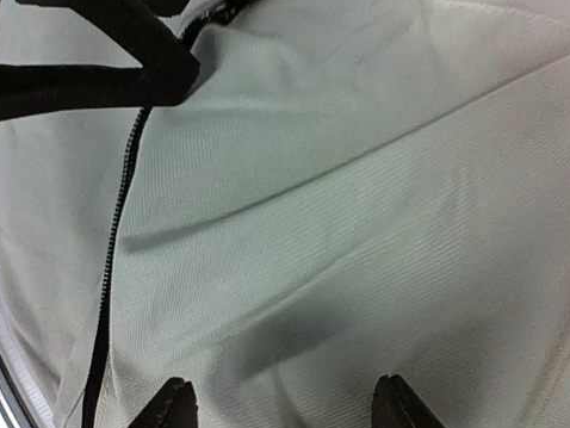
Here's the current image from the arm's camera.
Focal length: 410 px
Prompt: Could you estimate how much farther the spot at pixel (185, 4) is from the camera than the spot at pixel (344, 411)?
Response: about 39 millimeters

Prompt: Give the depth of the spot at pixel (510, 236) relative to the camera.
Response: about 119 millimeters

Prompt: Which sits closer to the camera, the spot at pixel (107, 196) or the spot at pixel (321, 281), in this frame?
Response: the spot at pixel (321, 281)

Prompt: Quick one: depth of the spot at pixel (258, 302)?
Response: about 131 millimeters

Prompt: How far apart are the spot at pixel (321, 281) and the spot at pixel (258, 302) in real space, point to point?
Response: about 21 millimeters

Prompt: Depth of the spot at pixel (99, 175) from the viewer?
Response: about 196 millimeters

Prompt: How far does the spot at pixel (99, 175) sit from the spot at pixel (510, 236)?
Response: about 187 millimeters

